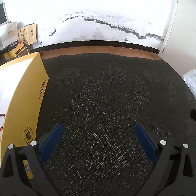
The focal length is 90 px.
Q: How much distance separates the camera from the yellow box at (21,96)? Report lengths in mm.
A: 135mm
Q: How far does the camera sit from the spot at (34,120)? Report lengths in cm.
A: 17.7cm
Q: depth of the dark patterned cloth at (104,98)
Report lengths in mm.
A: 248mm
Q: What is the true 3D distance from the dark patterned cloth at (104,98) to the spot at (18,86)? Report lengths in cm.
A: 20.9cm
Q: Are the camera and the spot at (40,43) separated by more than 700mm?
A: yes
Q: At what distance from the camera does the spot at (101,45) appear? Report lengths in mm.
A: 1367mm
